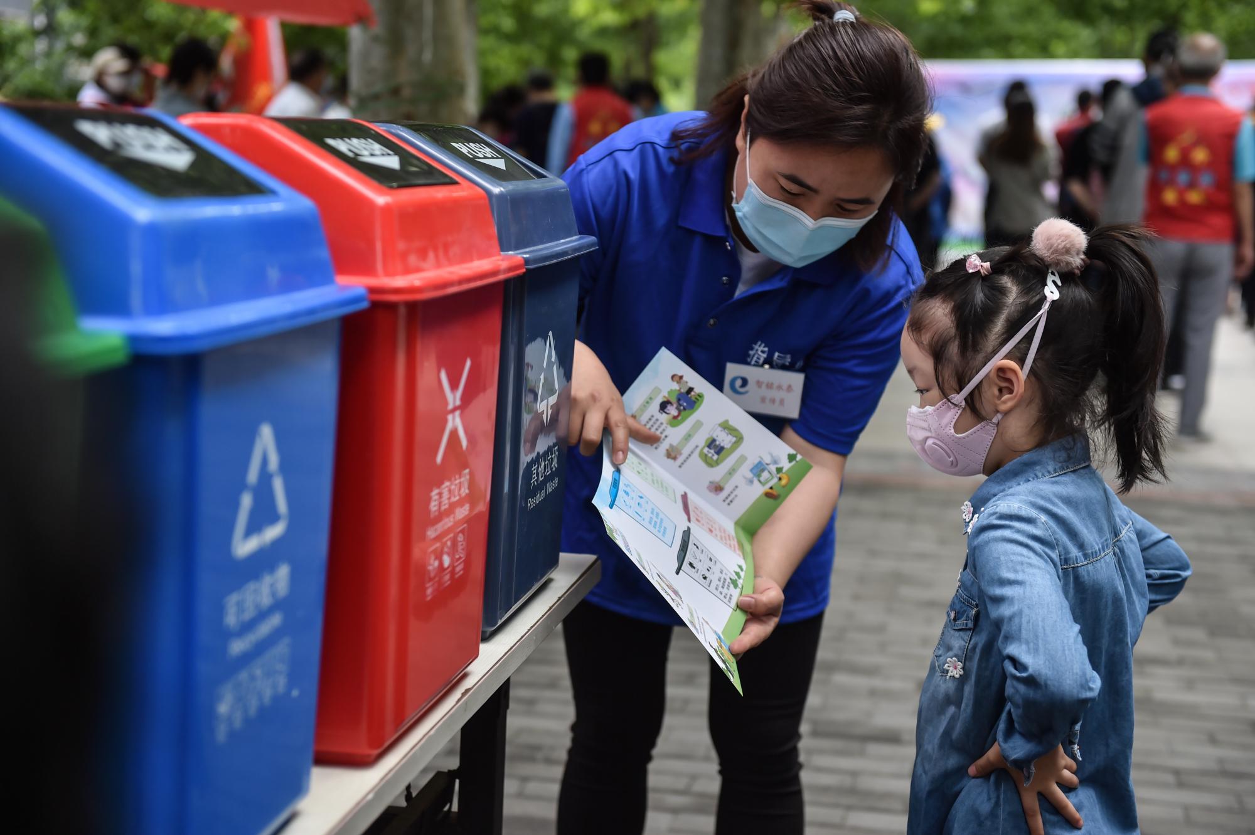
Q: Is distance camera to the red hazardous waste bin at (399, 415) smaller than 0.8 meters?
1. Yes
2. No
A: 2
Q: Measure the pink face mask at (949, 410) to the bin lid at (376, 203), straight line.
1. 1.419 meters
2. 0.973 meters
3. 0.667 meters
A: 3
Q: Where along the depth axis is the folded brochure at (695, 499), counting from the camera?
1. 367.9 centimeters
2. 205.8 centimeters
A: 2
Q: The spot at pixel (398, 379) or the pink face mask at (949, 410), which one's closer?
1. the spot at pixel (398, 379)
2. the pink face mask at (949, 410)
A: 1
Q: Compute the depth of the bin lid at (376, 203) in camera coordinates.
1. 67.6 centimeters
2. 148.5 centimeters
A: 2
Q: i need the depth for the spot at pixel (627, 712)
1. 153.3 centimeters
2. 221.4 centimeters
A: 2
